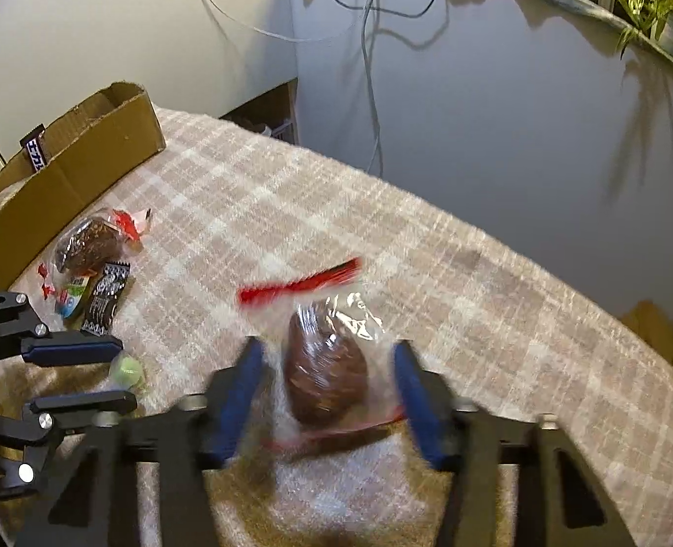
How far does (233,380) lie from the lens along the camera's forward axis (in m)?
0.084

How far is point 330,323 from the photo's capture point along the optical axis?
110 millimetres

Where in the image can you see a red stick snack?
[301,285]

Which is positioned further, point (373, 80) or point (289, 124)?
point (289, 124)

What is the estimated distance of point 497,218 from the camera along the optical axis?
0.572m

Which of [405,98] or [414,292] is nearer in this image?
[414,292]

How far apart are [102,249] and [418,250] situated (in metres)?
0.197

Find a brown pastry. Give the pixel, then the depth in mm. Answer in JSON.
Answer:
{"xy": [325, 369], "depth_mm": 103}

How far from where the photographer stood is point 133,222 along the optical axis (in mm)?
178

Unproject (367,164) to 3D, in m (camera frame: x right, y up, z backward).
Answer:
(0.078, 0.267, -0.705)

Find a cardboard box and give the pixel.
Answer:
(63, 179)

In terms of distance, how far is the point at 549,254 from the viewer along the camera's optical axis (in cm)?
53.4

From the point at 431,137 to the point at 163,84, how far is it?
20.20 inches

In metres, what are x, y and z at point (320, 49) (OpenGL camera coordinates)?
(-0.029, 0.486, -0.527)

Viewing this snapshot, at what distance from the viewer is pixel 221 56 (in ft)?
1.423

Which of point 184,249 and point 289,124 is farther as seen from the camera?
point 289,124

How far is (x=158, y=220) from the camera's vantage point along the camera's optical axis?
18.5cm

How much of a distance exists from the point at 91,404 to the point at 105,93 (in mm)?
382

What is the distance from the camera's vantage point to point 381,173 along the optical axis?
2.298ft
